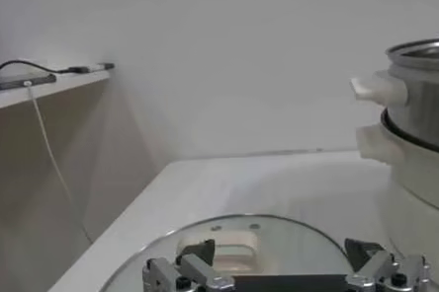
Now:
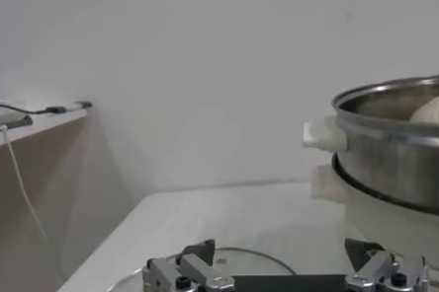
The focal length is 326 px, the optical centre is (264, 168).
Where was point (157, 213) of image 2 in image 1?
[182, 178]
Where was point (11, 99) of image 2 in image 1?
[32, 58]
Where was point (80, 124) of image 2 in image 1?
[102, 87]
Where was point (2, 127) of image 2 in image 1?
[26, 83]
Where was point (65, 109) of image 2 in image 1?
[88, 70]
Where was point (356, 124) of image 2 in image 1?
[418, 71]
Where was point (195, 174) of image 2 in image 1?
[220, 140]
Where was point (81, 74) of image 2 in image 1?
[103, 32]
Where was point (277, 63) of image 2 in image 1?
[311, 21]
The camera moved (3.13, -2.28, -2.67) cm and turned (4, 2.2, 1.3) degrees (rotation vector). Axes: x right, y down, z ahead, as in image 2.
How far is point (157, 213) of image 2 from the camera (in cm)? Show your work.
Match in image 1: (182, 178)
Lens distortion: small
With the camera's turn undone = (182, 178) rotated by (-4, -2.2, -1.3) degrees = (169, 203)
Parallax in x = 169 − 157 = 12 px
Pixels from centre = 169 − 264 = -95 px
Depth = (focal length × move right − pixels from centre × move ahead) ÷ parallax = (326 × 3.13 − (-95) × (-2.67)) ÷ 12 = (1020.38 − 253.65) ÷ 12 = 766.73 ÷ 12 = 63.9 cm
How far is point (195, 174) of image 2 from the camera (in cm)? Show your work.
Match in image 1: (220, 140)
Lens distortion: small
With the camera's turn undone = (220, 140) rotated by (-4, -2.2, -1.3) degrees = (207, 164)
Parallax in x = 207 − 195 = 12 px
Pixels from centre = 207 − 264 = -57 px
Depth = (focal length × move right − pixels from centre × move ahead) ÷ parallax = (326 × 3.13 − (-57) × (-2.67)) ÷ 12 = (1020.38 − 152.19) ÷ 12 = 868.19 ÷ 12 = 72.3 cm
